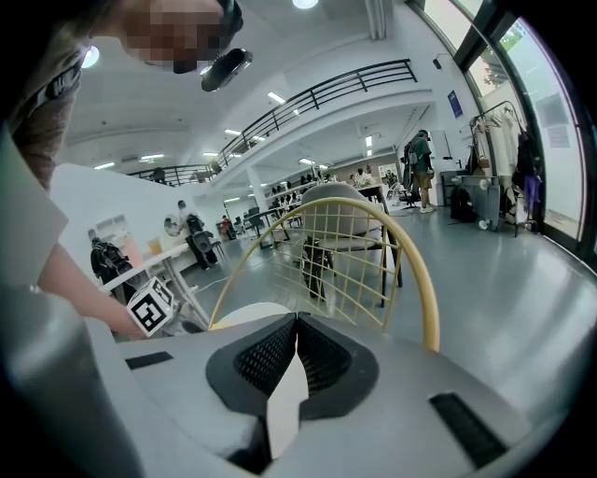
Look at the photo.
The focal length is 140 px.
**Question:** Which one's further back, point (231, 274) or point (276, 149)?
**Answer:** point (276, 149)

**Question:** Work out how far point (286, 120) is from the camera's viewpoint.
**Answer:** 3.08 metres

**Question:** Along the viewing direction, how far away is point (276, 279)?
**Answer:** 1.57 metres

